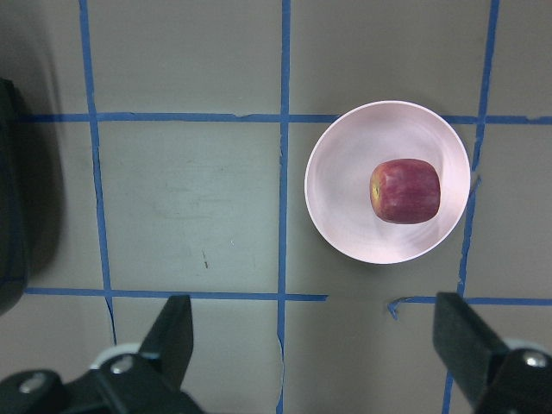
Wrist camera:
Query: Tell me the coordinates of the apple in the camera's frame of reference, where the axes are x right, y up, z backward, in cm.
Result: (13.1, 1.9, -43.2)
